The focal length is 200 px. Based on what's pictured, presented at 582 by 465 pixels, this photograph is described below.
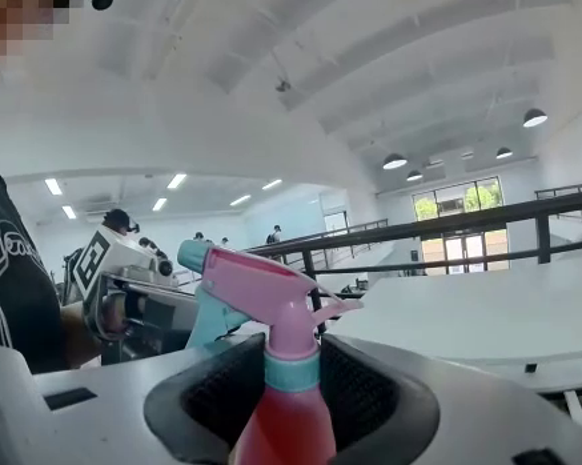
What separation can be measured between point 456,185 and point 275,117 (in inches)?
269.27

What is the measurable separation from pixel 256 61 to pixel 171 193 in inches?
219.62

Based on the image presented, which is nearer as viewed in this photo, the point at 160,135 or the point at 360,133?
the point at 160,135

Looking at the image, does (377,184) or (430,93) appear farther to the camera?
(377,184)

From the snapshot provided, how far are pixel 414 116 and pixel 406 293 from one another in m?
5.959

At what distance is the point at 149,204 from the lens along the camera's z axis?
246.36 inches

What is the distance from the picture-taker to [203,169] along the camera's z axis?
9.436ft

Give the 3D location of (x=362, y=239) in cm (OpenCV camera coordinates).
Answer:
(45.4, 4.0, 122.6)

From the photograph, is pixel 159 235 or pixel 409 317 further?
pixel 159 235

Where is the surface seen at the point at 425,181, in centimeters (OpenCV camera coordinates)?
(484.4, -186.9, 637.1)

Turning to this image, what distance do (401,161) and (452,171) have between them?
3.523m

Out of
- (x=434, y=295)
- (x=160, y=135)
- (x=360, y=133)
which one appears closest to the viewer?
(x=434, y=295)

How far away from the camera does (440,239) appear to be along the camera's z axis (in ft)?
22.119

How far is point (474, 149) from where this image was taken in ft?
15.862

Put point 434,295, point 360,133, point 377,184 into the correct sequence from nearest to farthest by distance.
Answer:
point 434,295 < point 360,133 < point 377,184

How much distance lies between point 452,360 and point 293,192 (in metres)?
6.724

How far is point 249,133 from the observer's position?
11.399ft

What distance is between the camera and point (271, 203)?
7.200m

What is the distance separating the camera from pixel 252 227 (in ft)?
24.370

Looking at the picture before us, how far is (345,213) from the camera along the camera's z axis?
6.420m

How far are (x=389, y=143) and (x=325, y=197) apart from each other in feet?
9.371

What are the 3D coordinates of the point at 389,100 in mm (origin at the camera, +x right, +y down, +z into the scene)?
(2303, -3138, 4005)

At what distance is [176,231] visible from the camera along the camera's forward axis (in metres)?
6.800
